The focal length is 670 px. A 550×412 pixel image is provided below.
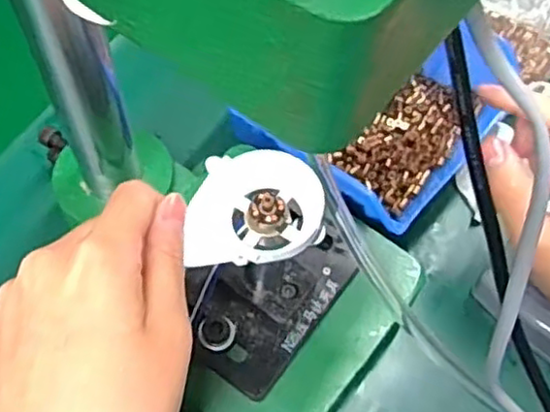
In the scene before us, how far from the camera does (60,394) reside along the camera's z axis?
192 millimetres

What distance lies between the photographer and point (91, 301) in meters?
0.20

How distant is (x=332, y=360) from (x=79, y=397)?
0.506 feet

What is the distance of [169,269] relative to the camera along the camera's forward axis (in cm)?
22.6

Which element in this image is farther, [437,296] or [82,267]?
[437,296]

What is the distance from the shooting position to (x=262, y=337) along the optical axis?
313 mm

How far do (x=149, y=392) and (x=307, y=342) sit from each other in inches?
5.36

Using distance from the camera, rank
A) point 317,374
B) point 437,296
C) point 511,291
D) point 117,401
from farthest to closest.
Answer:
point 437,296
point 317,374
point 511,291
point 117,401

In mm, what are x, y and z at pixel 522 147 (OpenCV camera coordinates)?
(117, -28, 328)

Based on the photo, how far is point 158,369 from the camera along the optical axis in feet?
0.66

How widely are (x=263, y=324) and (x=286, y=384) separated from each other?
0.03 meters

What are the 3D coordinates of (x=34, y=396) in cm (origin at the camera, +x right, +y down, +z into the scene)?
(-7.0, 5.6, 19.4)

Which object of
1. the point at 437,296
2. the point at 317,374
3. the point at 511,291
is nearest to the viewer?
the point at 511,291

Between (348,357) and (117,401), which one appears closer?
(117,401)

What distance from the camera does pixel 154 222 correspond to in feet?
0.77

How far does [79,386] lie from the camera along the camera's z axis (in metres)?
0.19

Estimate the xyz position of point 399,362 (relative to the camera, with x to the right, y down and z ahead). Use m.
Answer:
(0.064, 0.082, 0.362)

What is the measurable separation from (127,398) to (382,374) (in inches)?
7.70

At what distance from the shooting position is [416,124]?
0.41m

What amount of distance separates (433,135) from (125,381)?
0.856ft

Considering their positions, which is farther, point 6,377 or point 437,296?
point 437,296

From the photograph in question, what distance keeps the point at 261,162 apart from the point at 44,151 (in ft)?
0.65

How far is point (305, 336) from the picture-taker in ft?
1.05
